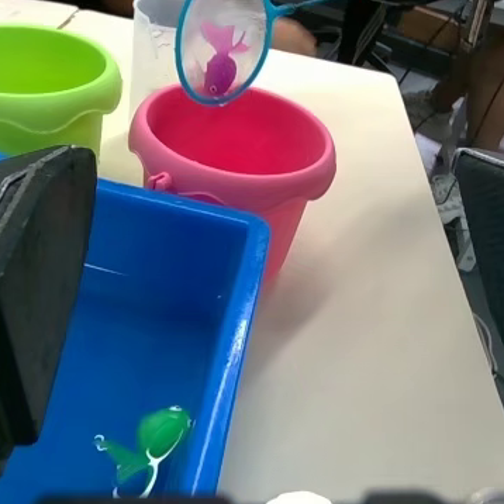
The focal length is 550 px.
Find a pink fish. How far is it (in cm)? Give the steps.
Location: (223, 66)
Edges: (223, 27), (228, 89)
Apparent size = √((228 - 223)² + (89 - 27)²) = 62 px
Real size ≈ 3.3 cm
Distance = focal length × real size / apparent size = 550 × 3.3 / 62 = 29.3 cm
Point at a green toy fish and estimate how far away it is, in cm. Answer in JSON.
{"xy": [164, 430], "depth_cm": 22.5}
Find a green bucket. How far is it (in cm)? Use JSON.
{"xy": [10, 109], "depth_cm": 28.5}
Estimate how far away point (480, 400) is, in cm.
29.3
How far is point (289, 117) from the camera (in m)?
0.352
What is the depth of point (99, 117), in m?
0.326
